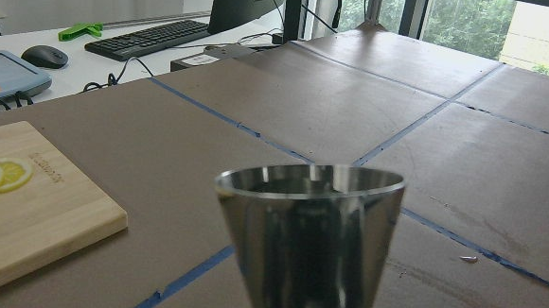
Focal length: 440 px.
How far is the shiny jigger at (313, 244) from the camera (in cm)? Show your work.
Actual span ≈ 3.5 cm
Opposite edges: (235, 244), (388, 244)
Apparent span = 388 − 235 = 153 px
Distance = focal length × actual span / apparent span = 440 × 3.5 / 153 = 10.1 cm
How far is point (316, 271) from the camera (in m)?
0.094
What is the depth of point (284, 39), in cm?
117.2
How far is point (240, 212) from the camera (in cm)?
9.7
